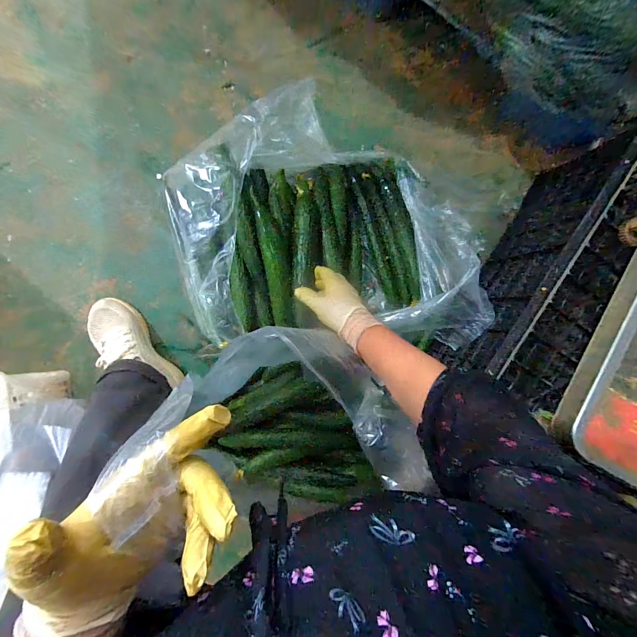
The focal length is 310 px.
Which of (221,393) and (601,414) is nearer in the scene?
(601,414)

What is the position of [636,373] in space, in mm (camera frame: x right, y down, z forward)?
(374, 65, 365)

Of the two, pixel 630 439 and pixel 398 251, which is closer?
pixel 630 439

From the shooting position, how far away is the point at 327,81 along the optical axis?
70.5 centimetres

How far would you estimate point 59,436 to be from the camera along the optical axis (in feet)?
1.687

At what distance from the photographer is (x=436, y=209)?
1.943ft

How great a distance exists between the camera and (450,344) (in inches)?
23.12

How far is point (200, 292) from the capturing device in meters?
0.507

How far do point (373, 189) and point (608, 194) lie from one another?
36.6 centimetres

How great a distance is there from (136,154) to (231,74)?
25.9 centimetres

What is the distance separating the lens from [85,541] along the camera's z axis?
0.189 meters

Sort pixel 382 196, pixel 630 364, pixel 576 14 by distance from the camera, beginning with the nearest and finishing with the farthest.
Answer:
pixel 630 364, pixel 576 14, pixel 382 196

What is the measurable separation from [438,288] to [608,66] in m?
0.368

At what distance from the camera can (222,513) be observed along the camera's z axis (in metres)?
0.195

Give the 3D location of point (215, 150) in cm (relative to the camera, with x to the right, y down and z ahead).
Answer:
(-16.2, -26.4, 48.9)

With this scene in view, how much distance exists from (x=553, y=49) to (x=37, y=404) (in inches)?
38.42

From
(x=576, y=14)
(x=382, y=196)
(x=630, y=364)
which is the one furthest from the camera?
(x=382, y=196)

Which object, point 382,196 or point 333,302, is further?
point 382,196

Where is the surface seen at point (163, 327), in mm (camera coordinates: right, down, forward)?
(-321, 19, 644)

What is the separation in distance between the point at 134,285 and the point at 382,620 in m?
0.685

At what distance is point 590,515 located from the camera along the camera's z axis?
381mm

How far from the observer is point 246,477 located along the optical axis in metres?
0.532

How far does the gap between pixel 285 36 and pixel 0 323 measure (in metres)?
0.835
